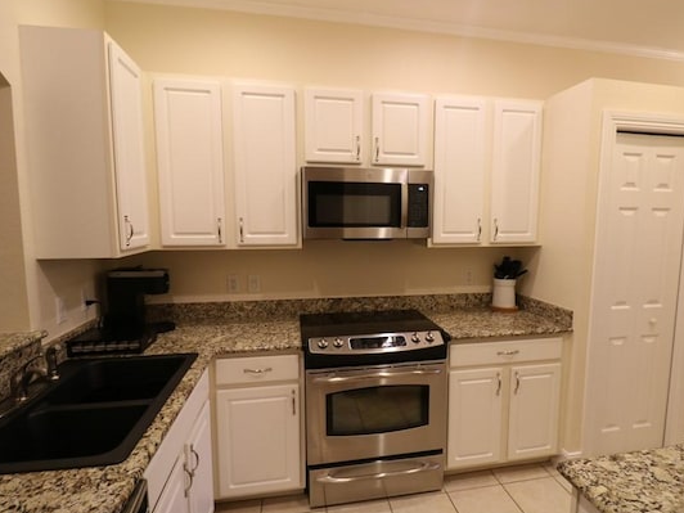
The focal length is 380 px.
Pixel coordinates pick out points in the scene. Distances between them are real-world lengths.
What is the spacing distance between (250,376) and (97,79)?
1473 mm

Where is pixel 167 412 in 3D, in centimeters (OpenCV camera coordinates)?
(-59, 53, 132)

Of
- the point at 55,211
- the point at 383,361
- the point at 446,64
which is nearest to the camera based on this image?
the point at 55,211

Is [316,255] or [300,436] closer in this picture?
[300,436]

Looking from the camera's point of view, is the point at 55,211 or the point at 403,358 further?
the point at 403,358

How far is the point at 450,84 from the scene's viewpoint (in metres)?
2.58

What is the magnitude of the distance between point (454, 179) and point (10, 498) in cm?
228

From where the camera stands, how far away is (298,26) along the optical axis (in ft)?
7.93

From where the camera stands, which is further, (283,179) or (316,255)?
(316,255)

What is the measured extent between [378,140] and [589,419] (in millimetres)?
2137

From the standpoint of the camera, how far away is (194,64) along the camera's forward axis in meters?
2.36

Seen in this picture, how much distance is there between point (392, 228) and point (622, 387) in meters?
1.77

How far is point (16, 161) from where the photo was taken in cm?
154

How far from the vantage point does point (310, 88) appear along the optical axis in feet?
7.09

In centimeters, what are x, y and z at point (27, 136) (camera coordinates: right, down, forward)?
(-124, -47, 160)

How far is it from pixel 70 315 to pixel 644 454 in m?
2.32

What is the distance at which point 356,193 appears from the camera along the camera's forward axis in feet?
7.06

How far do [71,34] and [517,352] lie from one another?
2634mm

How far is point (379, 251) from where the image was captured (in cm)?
264

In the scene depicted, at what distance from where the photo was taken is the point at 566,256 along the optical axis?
7.19 ft

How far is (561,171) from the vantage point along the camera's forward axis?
2222 millimetres

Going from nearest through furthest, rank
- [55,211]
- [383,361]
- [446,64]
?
[55,211]
[383,361]
[446,64]

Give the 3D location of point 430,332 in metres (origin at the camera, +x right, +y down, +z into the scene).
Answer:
(0.50, 0.43, 2.08)
